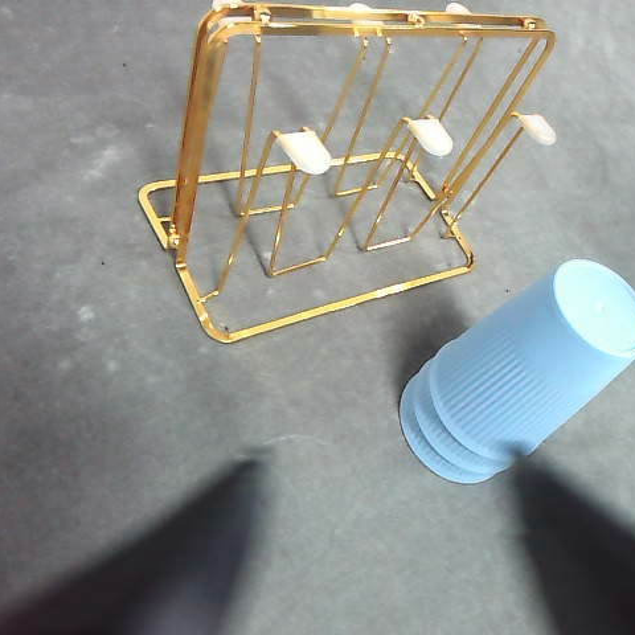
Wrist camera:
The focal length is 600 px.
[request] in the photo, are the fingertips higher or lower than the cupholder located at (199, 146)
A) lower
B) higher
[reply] A)
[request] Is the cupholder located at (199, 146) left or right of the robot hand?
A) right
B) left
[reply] B)
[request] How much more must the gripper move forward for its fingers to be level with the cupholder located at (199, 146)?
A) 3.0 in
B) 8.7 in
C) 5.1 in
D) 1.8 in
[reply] B)
